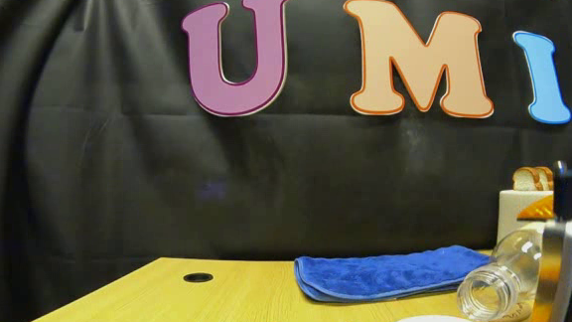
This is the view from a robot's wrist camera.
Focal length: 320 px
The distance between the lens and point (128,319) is 12.0 in.
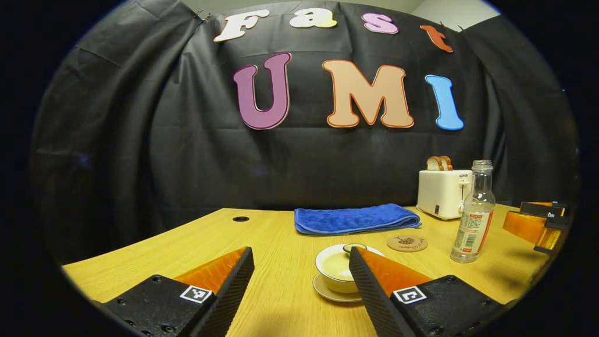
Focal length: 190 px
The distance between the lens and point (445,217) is 15.4 in.
